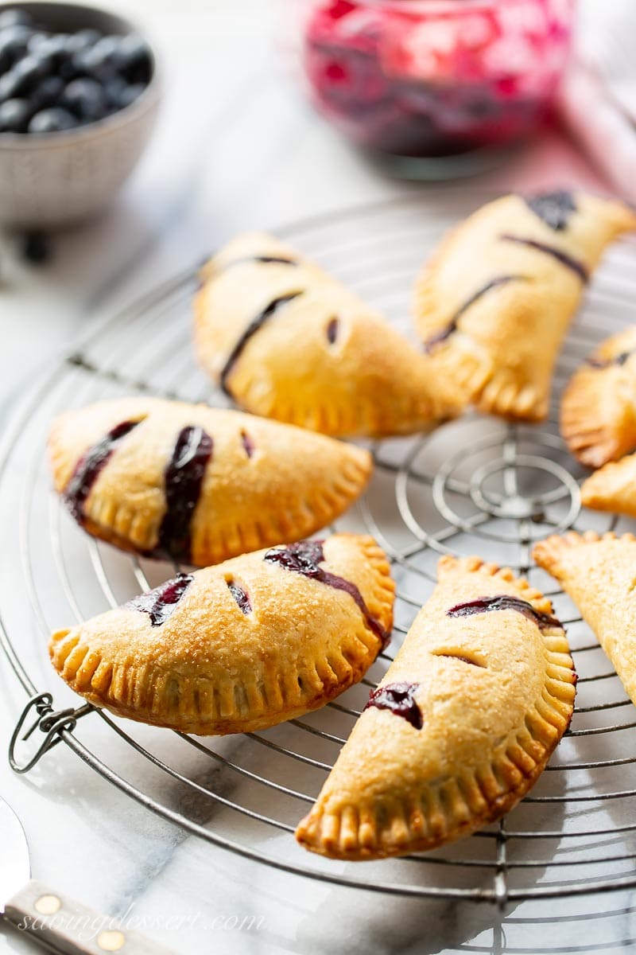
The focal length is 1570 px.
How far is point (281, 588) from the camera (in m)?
0.519
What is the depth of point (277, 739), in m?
0.527
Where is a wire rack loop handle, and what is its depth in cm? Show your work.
Pixel: (44, 726)
Edges: (9, 761), (89, 703)
Size in pixels = √((89 − 9)² + (761 − 703)²) = 99 px
Actual size ≈ 3.2 cm
Depth = focal length × actual size ÷ size in pixels = 1570 × 3.2 ÷ 99 = 50.7 cm
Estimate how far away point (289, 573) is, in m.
0.526
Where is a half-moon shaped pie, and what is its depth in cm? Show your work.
Pixel: (238, 640)
Edges: (70, 683), (393, 597)
Size in pixels = √((393 − 70)² + (683 − 597)²) = 334 px
Actual size ≈ 10.8 cm
Depth = focal length × actual size ÷ size in pixels = 1570 × 10.8 ÷ 334 = 50.8 cm
